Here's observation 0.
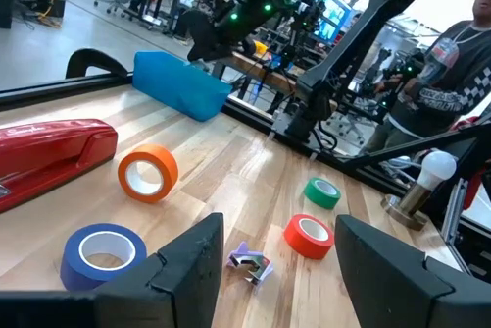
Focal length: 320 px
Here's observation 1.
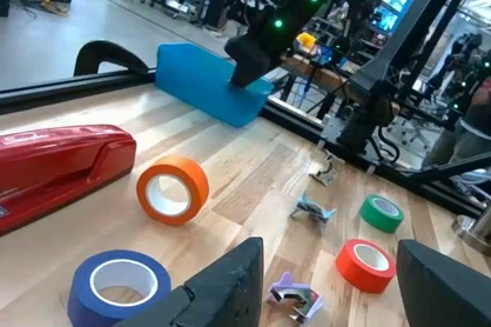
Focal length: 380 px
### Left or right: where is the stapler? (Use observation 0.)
left

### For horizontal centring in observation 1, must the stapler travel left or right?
right

